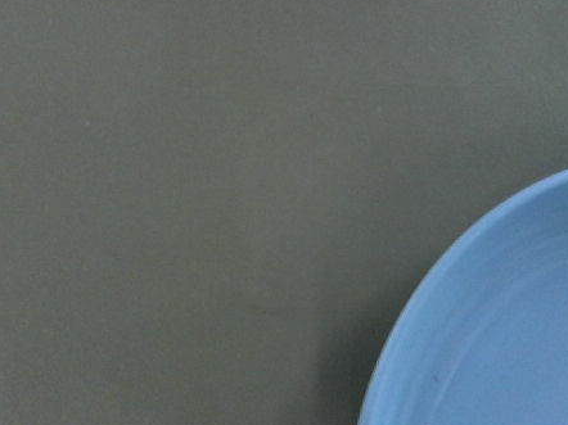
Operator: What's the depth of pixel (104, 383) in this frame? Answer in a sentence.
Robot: It's about 16.9 cm away.
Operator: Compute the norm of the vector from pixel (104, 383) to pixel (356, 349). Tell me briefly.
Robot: Roughly 7.2 cm in a straight line.
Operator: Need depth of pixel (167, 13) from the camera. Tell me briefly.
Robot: Looks like 18.1 cm.
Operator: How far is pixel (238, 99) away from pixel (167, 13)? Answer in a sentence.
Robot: It comes to 3.3 cm.
